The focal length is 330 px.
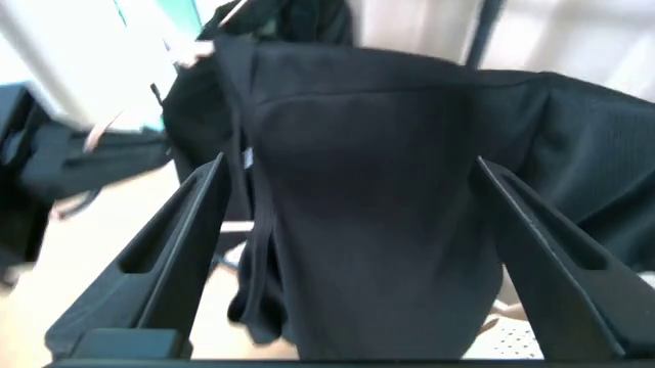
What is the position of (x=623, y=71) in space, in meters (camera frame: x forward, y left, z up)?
(0.547, -0.504, 0.191)

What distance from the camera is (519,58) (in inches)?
23.76

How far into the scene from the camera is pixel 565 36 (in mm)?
539

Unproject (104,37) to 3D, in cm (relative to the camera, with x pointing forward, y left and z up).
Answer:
(130.4, 87.6, 58.8)

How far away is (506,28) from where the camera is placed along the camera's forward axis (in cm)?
58.3

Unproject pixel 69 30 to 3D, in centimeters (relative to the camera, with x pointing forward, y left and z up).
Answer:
(130.5, 102.1, 61.8)

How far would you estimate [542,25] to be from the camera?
1.792 feet

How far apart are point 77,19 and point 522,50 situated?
1.552 meters

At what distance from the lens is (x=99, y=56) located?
1403mm

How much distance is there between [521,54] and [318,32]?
1.267ft

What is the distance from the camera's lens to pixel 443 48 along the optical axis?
1.969 ft

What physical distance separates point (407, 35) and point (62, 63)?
5.052 feet

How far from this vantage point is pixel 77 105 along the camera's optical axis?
5.177ft

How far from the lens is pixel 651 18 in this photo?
48.7cm

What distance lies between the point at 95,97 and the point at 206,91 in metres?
1.425

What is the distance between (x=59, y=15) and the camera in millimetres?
1273
